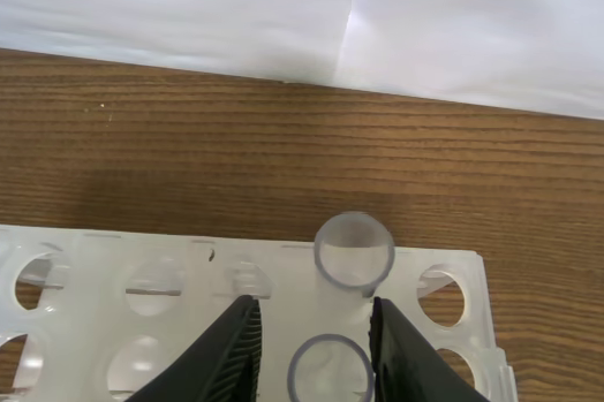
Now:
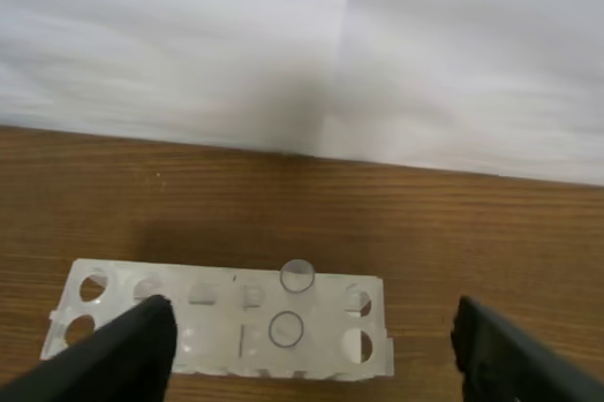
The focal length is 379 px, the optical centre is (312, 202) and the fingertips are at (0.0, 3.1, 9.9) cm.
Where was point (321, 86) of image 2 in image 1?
out of view
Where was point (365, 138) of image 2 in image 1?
[405, 56]
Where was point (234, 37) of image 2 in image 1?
out of view
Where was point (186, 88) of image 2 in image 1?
out of view
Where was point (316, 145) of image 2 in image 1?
[331, 69]
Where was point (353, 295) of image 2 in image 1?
[418, 284]
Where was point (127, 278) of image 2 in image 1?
out of view
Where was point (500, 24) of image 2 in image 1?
out of view
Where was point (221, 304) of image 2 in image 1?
[190, 296]
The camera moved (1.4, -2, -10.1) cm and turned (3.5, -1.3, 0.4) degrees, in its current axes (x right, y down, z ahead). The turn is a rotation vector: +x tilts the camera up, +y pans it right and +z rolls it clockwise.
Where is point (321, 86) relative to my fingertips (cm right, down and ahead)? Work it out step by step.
Same point in image 1: out of view, so can't triangulate
Depth ≈ 29.1 cm
Right of the camera = (x - centre x) × depth / focal length = (321 - 312) × 29.1 / 379 = 0.7 cm
Down from the camera = (y - centre y) × depth / focal length = (86 - 202) × 29.1 / 379 = -8.9 cm
Offset = (right, down, depth) - fingertips = (0.7, -8.9, 29.1) - (0.0, 3.1, 9.9) = (0.7, -12.0, 19.2) cm
Is that point where the fingertips would close? no
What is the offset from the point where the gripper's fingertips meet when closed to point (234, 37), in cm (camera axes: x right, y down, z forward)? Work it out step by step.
Same point in image 1: out of view, so can't triangulate
Depth ≈ 25.7 cm
Right of the camera = (x - centre x) × depth / focal length = (234 - 312) × 25.7 / 379 = -5.3 cm
Down from the camera = (y - centre y) × depth / focal length = (37 - 202) × 25.7 / 379 = -11.2 cm
Offset = (right, down, depth) - fingertips = (-5.3, -11.2, 25.7) - (0.0, 3.1, 9.9) = (-5.3, -14.3, 15.8) cm
Is that point where the fingertips would close? no
